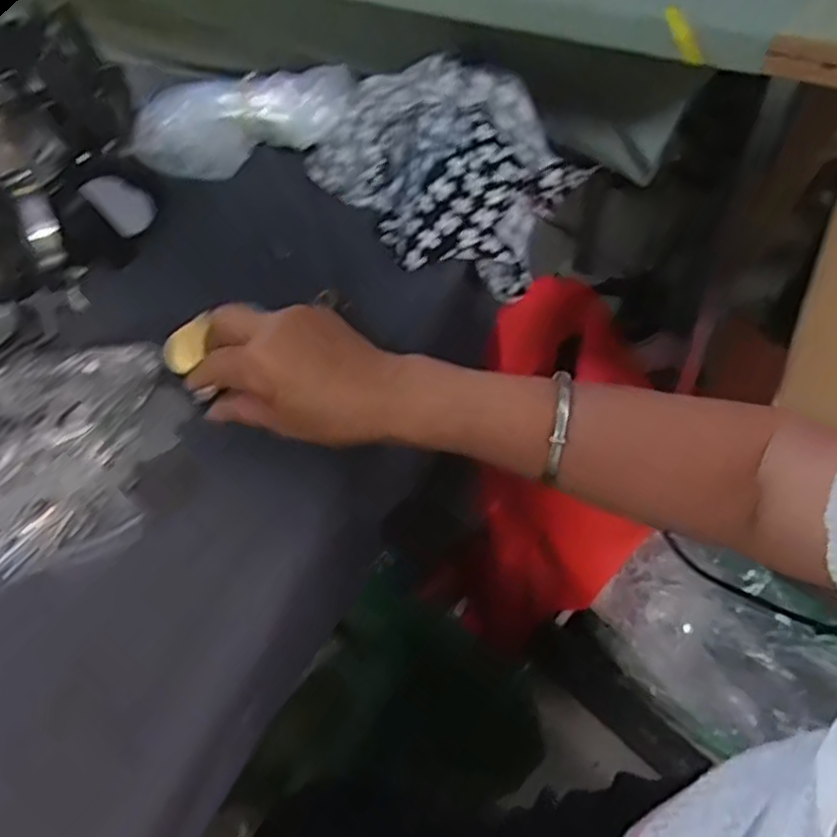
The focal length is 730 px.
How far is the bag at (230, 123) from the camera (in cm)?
63.2
